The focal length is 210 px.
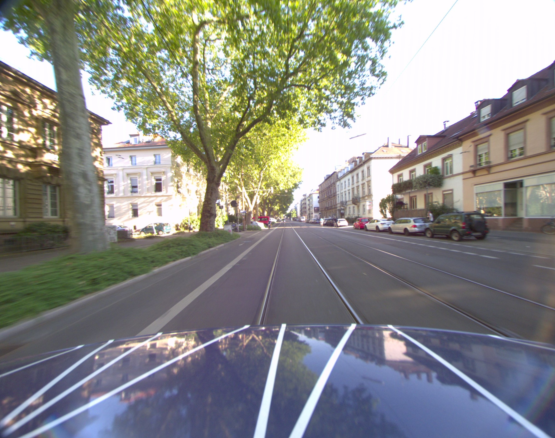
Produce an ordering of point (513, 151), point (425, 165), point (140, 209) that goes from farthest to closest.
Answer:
point (140, 209)
point (425, 165)
point (513, 151)

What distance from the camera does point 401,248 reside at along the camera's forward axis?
1044 centimetres

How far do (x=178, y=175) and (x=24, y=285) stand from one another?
31.1m

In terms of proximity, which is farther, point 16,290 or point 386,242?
point 386,242

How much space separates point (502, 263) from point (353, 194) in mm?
41869

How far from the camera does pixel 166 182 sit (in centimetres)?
3051

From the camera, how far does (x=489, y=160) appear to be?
15.7 m

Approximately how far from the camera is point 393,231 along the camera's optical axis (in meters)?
18.1

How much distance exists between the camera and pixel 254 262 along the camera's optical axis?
815cm

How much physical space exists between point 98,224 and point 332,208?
62225 mm

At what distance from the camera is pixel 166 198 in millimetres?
30381

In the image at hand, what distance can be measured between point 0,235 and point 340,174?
58.1 metres

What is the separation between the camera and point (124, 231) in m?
17.9

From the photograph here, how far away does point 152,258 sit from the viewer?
720 centimetres

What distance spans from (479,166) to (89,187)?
25005 mm

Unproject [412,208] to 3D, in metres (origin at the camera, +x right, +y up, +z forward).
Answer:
(17.17, 1.32, 25.60)

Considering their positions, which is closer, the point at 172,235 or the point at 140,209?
the point at 172,235

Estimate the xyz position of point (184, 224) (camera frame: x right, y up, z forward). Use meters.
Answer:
(-13.32, -0.87, 30.27)

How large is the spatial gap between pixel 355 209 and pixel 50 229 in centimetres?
4538

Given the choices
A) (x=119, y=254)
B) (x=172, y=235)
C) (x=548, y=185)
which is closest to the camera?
(x=119, y=254)

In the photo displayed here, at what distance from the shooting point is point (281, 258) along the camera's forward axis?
872cm

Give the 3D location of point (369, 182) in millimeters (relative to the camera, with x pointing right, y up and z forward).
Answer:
(17026, 6688, 37611)

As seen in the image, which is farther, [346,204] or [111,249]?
[346,204]
